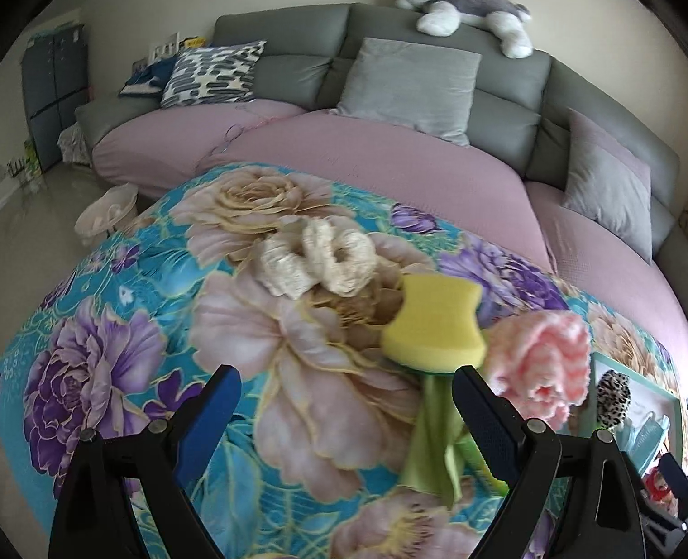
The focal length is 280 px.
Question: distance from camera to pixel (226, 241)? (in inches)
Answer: 11.2

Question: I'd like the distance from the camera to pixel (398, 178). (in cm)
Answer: 45.7

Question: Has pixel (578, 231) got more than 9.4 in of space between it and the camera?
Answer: Yes.

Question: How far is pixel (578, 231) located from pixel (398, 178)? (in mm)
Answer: 457

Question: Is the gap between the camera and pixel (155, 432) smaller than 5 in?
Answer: Yes.

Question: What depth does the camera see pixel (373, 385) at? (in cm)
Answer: 20.6

